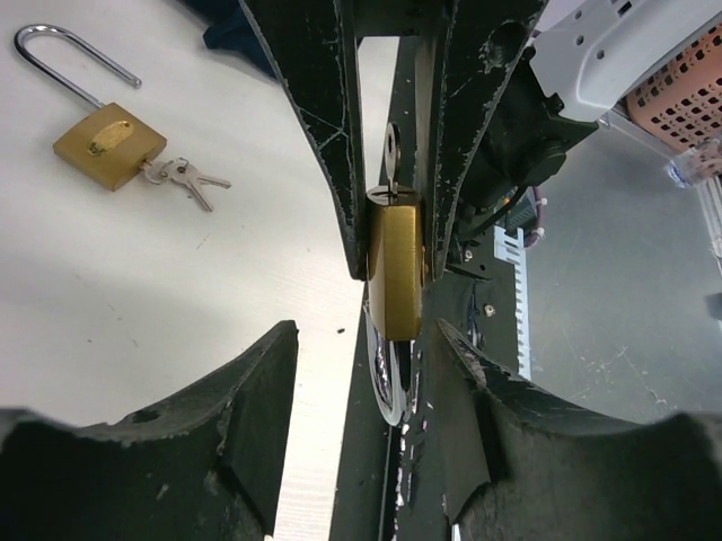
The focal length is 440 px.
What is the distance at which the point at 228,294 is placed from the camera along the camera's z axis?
31.2 centimetres

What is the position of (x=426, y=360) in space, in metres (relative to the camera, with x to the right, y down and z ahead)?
(0.049, 0.074, 0.363)

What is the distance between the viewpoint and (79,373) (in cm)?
25.5

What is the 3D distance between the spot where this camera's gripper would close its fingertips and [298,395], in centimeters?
17.7

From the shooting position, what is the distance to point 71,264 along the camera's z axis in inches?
10.84

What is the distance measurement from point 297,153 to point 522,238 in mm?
255

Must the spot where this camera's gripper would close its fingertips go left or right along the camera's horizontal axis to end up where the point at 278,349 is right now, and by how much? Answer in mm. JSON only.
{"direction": "left", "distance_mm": 21}

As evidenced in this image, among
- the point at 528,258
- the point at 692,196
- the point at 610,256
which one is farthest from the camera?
the point at 692,196

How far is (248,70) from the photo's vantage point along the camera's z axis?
400mm

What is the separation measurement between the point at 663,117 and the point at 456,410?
76.9cm

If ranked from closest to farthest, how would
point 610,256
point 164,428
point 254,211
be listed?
point 164,428 → point 254,211 → point 610,256

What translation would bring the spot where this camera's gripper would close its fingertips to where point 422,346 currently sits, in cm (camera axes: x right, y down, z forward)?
(4.7, 4.4, 21.5)

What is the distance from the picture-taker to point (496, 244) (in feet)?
1.479

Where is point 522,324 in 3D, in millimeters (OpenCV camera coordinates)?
(149, 52, 422)

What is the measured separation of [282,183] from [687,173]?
2.125 ft

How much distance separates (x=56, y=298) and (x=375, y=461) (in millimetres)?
234

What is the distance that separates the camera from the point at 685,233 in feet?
2.097

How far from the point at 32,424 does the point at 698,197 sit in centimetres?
88.8

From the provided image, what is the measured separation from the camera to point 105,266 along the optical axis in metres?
0.284

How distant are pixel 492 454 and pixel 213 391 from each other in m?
0.053

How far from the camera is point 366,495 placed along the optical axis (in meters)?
0.303

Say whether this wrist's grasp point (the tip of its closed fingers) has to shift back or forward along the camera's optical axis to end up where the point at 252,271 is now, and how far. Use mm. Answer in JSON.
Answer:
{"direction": "forward", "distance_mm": 178}

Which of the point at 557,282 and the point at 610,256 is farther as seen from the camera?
the point at 610,256

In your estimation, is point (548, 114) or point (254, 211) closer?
point (548, 114)

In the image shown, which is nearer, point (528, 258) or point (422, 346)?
point (422, 346)

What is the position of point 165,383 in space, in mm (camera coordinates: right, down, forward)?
(-126, 71, 273)

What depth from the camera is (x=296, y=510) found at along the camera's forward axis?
278 millimetres
